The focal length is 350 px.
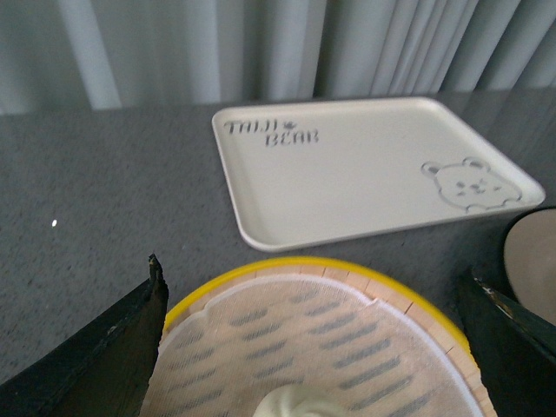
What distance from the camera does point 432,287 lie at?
1.035 feet

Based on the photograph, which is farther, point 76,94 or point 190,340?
point 76,94

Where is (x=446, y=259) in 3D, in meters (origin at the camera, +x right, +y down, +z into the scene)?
(0.167, 0.045, 0.342)

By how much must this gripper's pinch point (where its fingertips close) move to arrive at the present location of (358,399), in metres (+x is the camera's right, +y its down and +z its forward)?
(0.042, 0.095, 0.115)

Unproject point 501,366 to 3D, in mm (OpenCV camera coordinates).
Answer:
(53, 36, 81)

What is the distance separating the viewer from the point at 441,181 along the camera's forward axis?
1.455 ft

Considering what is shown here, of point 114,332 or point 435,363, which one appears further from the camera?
point 435,363

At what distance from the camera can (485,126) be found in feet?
1.850

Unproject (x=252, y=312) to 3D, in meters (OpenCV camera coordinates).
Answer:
(-0.018, 0.071, 0.249)

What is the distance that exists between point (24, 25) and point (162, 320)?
20.50 inches

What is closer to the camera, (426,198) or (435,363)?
(435,363)

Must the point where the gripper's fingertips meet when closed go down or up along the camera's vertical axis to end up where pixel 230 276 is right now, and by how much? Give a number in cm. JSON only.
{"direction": "down", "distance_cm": 2.1}

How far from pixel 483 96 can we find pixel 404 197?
1.286ft

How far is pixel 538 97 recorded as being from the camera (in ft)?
2.162

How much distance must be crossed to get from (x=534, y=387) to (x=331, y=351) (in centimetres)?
17.6

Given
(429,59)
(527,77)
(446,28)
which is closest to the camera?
(446,28)

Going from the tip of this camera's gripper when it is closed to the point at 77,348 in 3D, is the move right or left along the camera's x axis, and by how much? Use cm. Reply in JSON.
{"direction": "left", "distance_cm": 4.9}

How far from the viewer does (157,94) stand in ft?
1.760

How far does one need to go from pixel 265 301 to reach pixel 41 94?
18.61 inches

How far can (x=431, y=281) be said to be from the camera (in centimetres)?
31.9

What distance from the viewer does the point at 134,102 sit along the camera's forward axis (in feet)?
1.720

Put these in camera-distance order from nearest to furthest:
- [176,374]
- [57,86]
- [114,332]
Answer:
[114,332]
[176,374]
[57,86]

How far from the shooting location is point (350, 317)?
25.5cm

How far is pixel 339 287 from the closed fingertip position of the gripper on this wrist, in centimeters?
16.2

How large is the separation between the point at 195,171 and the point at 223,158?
37 mm

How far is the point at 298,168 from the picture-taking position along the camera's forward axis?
442mm

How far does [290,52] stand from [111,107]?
0.923 feet
